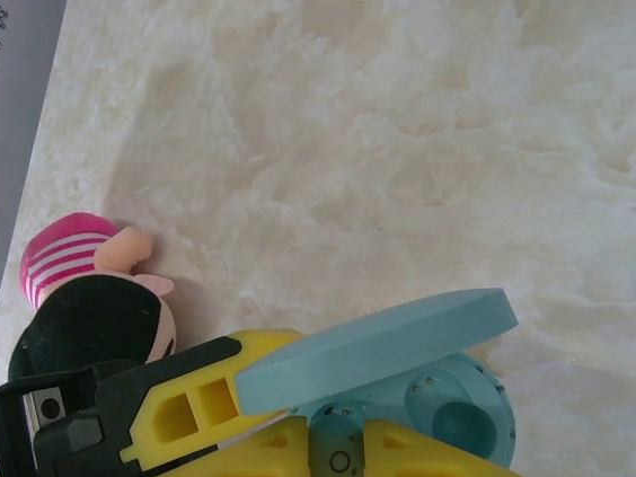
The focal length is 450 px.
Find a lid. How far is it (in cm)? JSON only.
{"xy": [392, 341], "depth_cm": 7.6}
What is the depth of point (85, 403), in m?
0.144
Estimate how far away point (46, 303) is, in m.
0.286
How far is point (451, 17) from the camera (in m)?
0.254
